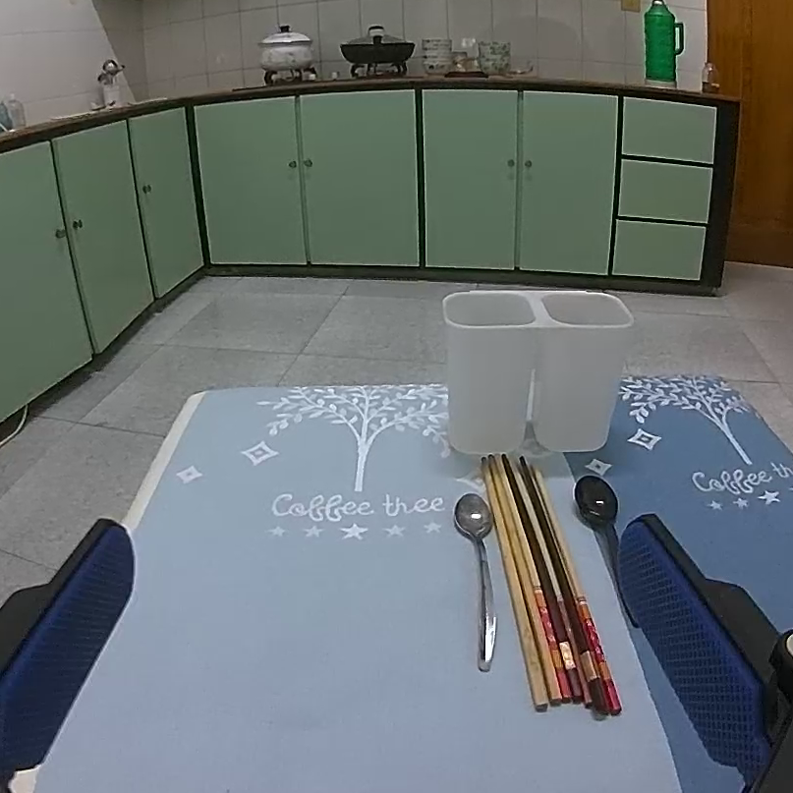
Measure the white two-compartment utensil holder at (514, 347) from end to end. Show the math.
Actual size ≈ 13.1 cm
Edges: (537, 292), (542, 445)
Size in pixels = √((542 - 537)² + (445 - 292)²) = 153 px
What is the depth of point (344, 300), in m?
2.196
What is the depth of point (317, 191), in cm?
227.6
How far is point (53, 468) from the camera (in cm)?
131.1
